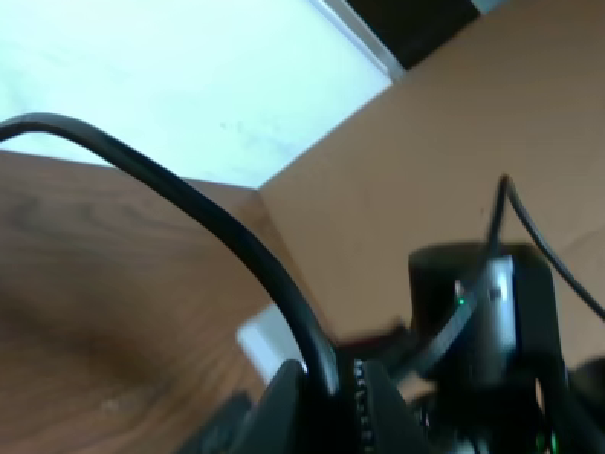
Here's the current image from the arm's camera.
[request] What's the z-distance of pixel 210,69 from the camera?
[reply] It's 25.4 in away.
[request] What's the z-distance of pixel 375,153 from the camera?
[reply] It's 36.7 in away.
[request] What's the z-distance of pixel 52,60 from the camera?
[reply] It's 20.0 in away.
[request] What's the z-distance of pixel 252,445 from the camera?
[reply] It's 2.5 in away.
